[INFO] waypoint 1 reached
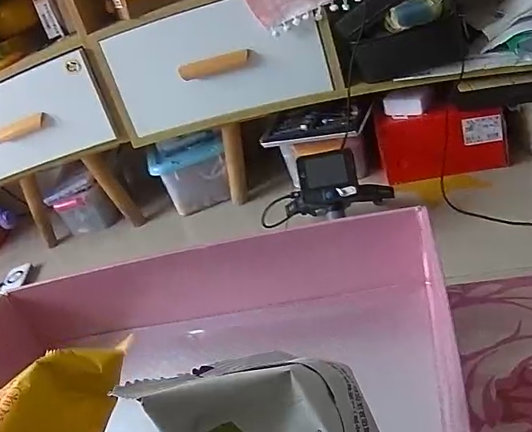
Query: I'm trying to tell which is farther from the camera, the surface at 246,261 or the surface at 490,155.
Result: Looks like the surface at 490,155.
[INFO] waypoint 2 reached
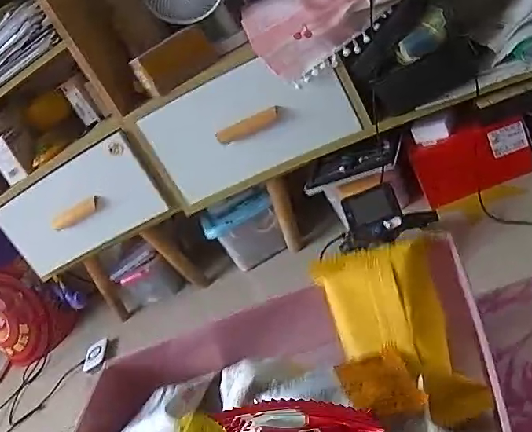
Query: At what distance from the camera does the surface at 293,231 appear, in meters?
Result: About 1.177 m from the camera.
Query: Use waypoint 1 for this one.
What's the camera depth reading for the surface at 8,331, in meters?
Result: The camera is 0.321 m from the surface at 8,331.
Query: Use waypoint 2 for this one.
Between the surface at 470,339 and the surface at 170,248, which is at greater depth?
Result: The surface at 170,248 is more distant.
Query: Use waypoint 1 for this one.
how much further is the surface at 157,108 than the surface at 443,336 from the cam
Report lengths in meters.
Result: Around 0.813 m deeper.
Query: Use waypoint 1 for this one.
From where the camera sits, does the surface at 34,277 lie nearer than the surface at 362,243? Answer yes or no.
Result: no
